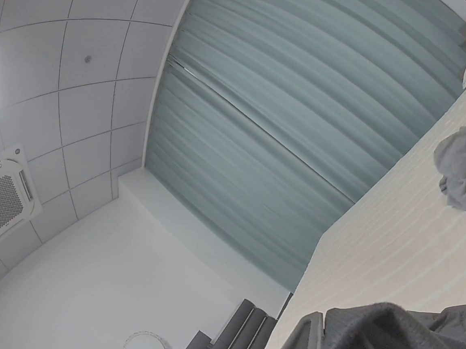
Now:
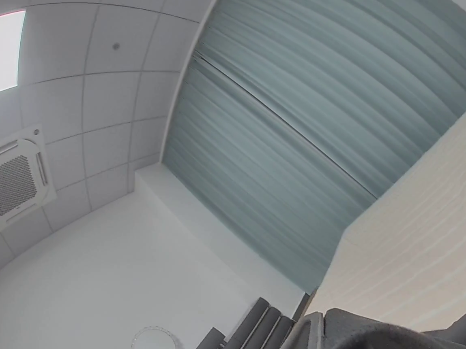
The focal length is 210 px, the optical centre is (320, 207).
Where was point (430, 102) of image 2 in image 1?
[408, 104]
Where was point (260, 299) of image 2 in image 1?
[246, 301]
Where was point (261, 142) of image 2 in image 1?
[238, 147]
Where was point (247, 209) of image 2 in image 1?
[229, 213]
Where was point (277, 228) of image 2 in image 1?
[259, 231]
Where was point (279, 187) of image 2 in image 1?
[258, 192]
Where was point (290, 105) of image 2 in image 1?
[265, 109]
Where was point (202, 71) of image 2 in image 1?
[177, 76]
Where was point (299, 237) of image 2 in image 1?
[281, 240]
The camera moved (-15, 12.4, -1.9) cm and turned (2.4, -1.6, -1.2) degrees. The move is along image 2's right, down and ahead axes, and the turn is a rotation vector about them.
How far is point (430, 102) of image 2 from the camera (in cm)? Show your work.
Same point in image 1: (408, 104)
Lens distortion: too large to triangulate
Depth ≈ 141.9 cm
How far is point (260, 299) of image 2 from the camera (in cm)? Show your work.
Same point in image 1: (246, 301)
Lens distortion: too large to triangulate
Depth ≈ 235.8 cm
